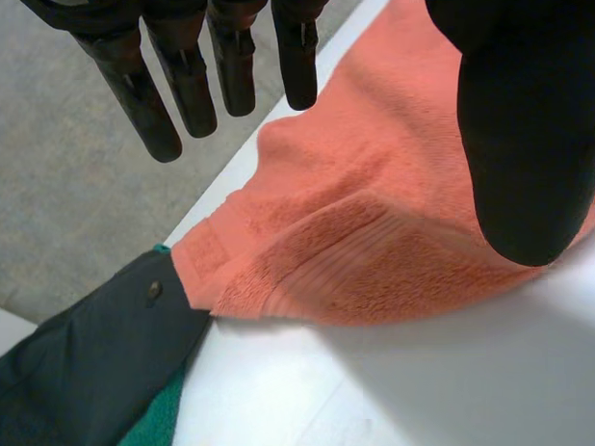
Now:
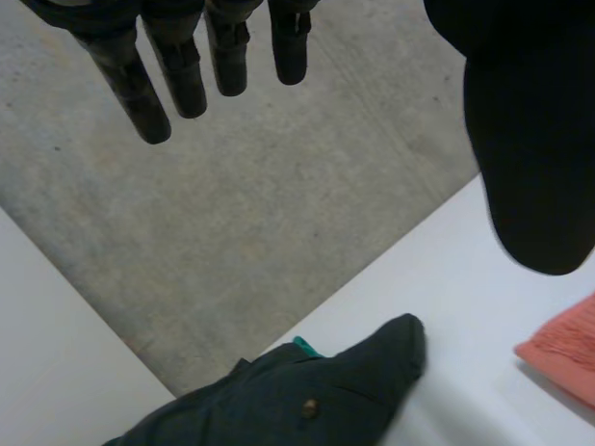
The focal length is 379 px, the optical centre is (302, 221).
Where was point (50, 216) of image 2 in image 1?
out of view
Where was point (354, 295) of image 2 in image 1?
[212, 197]
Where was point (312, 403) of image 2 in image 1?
[156, 284]
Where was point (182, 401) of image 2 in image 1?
[45, 324]
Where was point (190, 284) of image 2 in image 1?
[40, 224]
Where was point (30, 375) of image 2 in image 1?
out of view
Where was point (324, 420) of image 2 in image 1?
[168, 295]
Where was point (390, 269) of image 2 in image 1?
[239, 166]
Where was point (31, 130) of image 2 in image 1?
out of view
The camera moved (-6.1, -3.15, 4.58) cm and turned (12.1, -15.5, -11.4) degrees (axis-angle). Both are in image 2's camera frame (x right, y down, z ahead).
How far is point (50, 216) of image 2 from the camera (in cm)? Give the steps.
Match in image 1: out of view, so can't triangulate
Depth: about 59.8 cm
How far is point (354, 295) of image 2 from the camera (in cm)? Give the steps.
Match in image 1: (212, 197)
Lens distortion: small
With the camera's turn undone = (212, 197) rotated by (-12.1, 15.5, 11.4) degrees = (314, 270)
Parallax in x = 314 - 354 = -40 px
Pixels from centre = 314 - 302 = 12 px
Depth = (focal length * move right - pixels from centre * move ahead) / parallax = (379 * (-6.1) - 12 * 4.58) / (-40) = (-2311.9 - 54.96) / (-40) = -2366.86 / (-40) = 59.2 cm
